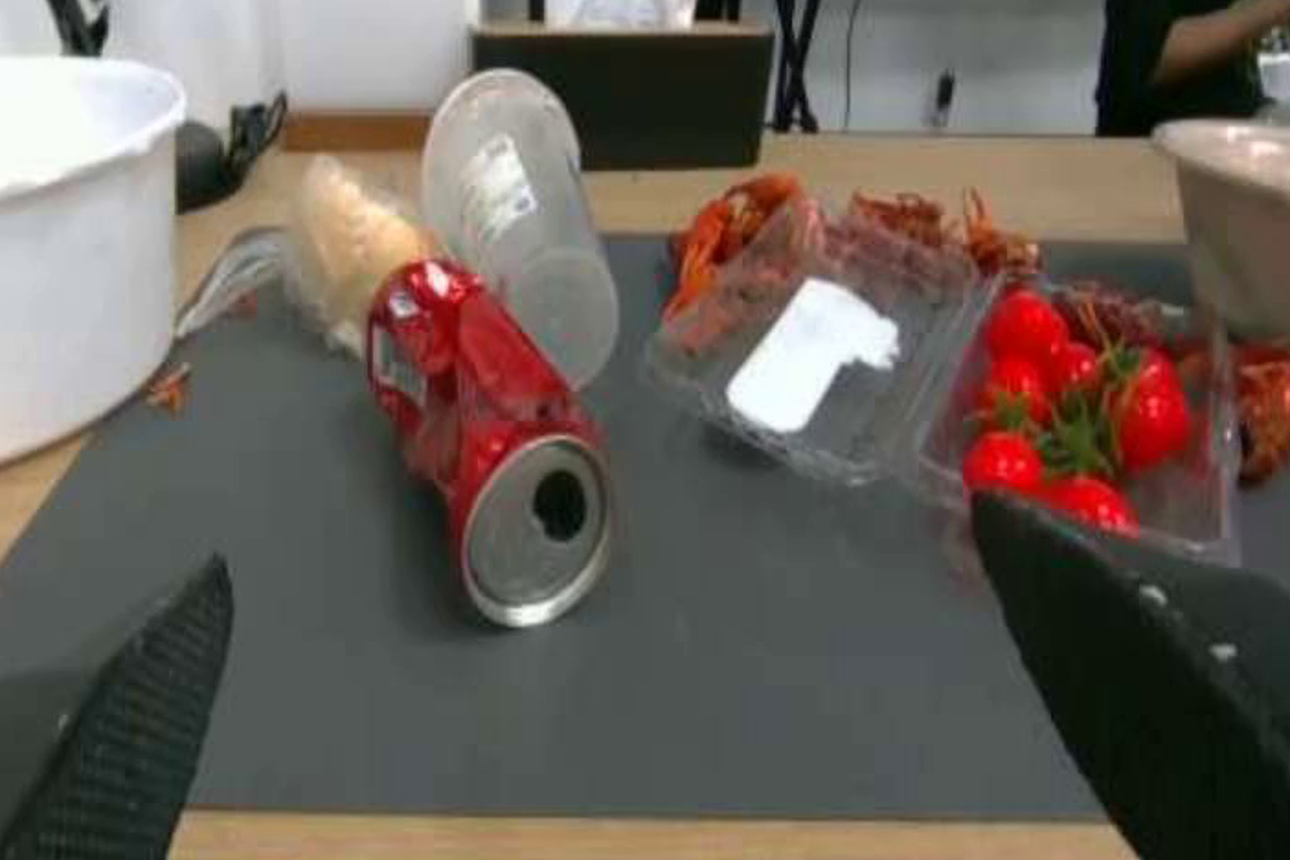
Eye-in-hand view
### Teleop here, how wide is the crushed red soda can so I can set the jaws in centimeters? Just the number.
6.1

### Can u tell how long the crushed red soda can is
Report lengths in centimeters. Just the number.
13.3

